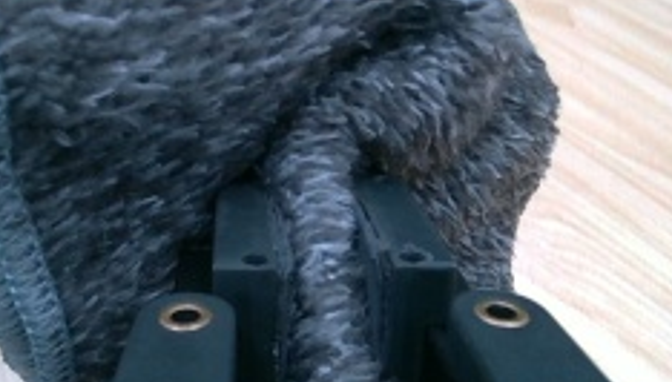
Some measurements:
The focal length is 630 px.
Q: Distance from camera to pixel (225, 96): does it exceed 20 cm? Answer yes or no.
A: No.
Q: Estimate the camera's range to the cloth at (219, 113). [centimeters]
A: 8.3 cm.
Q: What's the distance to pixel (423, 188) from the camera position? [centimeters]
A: 10.4 cm.
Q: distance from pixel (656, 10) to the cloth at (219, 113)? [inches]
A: 16.5 in.
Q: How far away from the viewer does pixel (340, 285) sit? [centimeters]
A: 8.4 cm.
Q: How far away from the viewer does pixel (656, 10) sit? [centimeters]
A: 42.5 cm.
